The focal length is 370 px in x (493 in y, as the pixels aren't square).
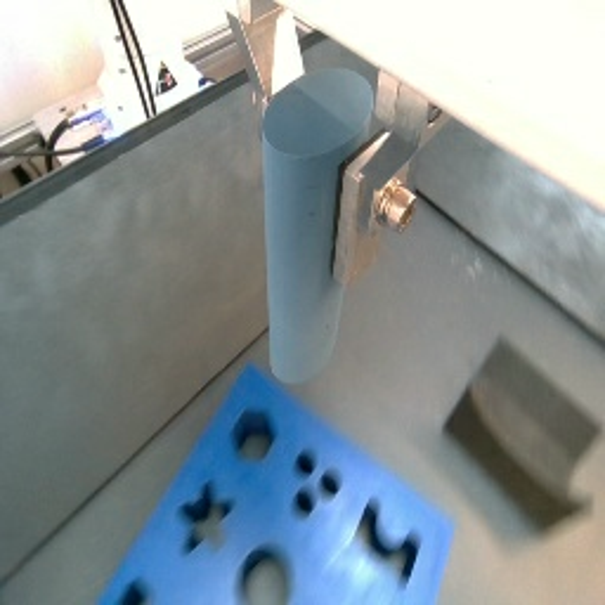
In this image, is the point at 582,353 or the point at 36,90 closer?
the point at 582,353

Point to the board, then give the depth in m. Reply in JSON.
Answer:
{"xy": [296, 509], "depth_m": 0.335}

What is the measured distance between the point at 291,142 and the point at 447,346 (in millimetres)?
413

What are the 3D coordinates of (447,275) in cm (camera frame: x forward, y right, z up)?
(52.2, 21.5, 3.2)

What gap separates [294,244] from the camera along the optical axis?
0.443 ft

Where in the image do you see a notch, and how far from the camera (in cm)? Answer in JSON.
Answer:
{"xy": [532, 428], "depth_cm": 41.0}

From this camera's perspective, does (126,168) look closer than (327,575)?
No

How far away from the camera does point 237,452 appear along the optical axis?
37.9 centimetres

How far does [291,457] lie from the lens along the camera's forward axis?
1.144ft

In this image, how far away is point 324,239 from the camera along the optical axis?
0.134 metres

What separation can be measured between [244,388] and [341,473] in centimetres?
11.5

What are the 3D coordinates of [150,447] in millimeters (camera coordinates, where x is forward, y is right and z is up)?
(401, -158, -116)

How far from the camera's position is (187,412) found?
1.377ft

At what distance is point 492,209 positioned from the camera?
532mm

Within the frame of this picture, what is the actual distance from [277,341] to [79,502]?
0.313 meters

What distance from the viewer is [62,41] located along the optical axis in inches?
26.54

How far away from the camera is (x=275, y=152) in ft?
0.364

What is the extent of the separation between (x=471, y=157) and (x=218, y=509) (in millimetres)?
496

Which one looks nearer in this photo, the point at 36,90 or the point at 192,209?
the point at 192,209
